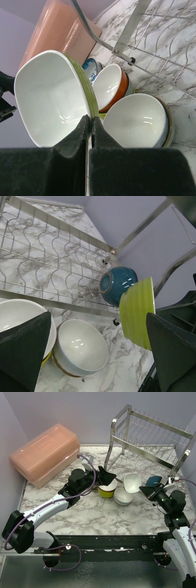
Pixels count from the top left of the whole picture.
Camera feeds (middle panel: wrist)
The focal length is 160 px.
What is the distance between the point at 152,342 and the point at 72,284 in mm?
398

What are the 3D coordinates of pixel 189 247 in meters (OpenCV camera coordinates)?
(0.344, -0.175, 0.585)

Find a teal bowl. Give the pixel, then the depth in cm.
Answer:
(116, 283), 42.1 cm

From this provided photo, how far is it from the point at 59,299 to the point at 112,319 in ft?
0.630

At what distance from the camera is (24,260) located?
0.442 metres

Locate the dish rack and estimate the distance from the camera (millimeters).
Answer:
(55, 257), 514 millimeters

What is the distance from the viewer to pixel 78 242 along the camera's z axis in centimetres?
62.0

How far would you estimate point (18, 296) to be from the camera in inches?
12.20

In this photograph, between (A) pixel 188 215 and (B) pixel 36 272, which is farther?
(B) pixel 36 272

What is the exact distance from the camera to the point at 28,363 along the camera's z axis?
108 mm

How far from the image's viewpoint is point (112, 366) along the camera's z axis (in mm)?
444

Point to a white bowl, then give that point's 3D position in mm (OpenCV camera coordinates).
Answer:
(80, 346), at (-39, 117, 358)

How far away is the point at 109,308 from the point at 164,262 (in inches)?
12.55

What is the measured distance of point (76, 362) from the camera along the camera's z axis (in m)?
0.321

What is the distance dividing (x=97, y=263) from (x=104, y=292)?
223 millimetres

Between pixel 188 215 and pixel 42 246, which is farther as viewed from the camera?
pixel 42 246

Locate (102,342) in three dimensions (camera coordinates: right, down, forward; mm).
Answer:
(11, 110, 361)

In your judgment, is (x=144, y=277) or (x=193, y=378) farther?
(x=144, y=277)

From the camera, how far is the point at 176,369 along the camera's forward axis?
0.277 ft

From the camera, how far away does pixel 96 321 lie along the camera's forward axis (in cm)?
48.7

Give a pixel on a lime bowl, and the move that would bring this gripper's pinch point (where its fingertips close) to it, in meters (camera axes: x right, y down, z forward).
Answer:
(138, 310), offset (0.052, 0.001, 0.055)
